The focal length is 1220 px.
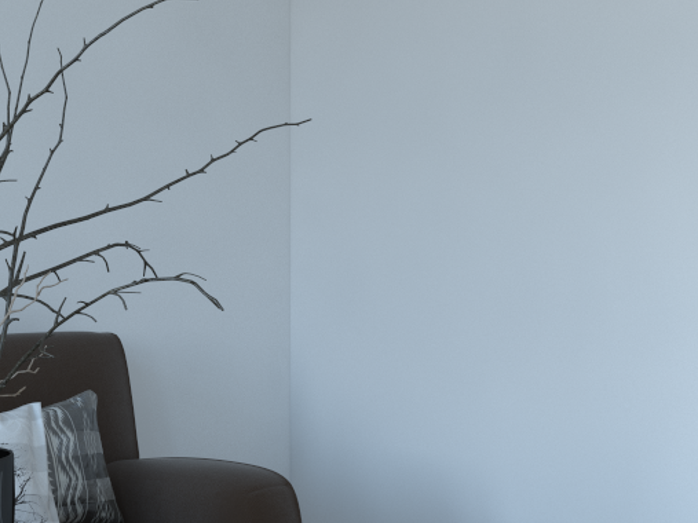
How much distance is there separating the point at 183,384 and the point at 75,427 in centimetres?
79

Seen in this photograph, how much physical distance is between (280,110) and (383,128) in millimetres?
374

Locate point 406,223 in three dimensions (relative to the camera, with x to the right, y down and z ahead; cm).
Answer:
(16, -10, 339)

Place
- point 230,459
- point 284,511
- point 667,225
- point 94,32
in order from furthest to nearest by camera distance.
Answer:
point 230,459
point 94,32
point 667,225
point 284,511

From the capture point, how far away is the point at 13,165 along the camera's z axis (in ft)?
9.89

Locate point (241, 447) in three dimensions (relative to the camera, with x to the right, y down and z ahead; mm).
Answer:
(-310, 541, 3550)

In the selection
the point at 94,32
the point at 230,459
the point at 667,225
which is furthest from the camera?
the point at 230,459

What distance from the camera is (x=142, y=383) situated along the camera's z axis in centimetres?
329

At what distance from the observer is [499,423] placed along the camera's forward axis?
125 inches

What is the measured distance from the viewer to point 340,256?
356cm

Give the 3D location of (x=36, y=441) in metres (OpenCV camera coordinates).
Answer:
(-0.61, 0.36, 2.46)

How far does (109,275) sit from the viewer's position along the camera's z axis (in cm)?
322

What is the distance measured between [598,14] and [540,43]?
18 centimetres

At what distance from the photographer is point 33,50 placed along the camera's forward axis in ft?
10.0

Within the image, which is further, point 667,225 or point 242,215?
point 242,215

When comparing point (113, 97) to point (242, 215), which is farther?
point (242, 215)

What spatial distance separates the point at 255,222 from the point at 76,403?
106 centimetres

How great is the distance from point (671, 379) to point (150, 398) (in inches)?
54.3

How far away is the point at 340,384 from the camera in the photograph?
11.7 feet

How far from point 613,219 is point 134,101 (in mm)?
1281

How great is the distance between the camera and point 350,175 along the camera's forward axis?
354cm

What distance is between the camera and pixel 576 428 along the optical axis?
9.89 feet

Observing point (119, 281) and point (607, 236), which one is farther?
point (119, 281)
